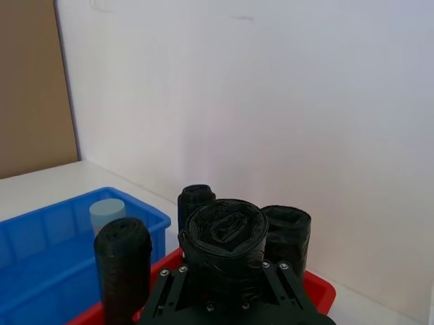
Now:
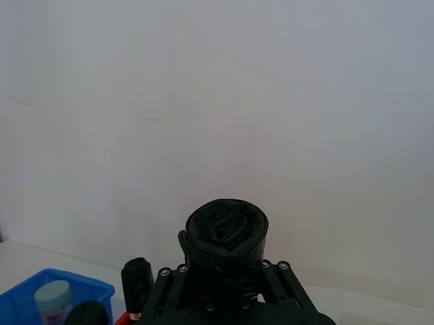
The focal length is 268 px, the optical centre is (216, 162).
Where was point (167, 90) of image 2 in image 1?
out of view
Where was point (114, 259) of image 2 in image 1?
[176, 194]
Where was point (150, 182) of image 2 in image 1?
[227, 106]
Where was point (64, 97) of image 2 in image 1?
out of view
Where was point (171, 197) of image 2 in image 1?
[251, 127]
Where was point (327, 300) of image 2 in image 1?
out of view
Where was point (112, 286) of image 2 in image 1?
[169, 218]
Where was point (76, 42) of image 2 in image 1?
out of view
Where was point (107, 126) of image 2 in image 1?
[185, 34]
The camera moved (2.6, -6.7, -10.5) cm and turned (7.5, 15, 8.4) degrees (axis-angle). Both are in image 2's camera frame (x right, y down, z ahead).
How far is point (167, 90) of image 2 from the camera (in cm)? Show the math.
Match in image 1: out of view, so can't triangulate
Depth by eye ≈ 47.5 cm
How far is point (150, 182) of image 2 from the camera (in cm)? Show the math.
Match in image 1: (227, 106)
Lens distortion: small
With the camera's turn undone = (227, 106) rotated by (-7.5, -15, -8.4) degrees = (151, 145)
Parallax in y = 145 - 182 = -37 px
Pixels from centre = 145 - 162 = -17 px
Depth = (focal length · move down - pixels from centre · move ahead) / parallax = (268 · (-6.7) - (-17) · (-10.5)) / (-37) = (-1795.6 - 178.5) / (-37) = -1974.1 / (-37) = 53.4 cm
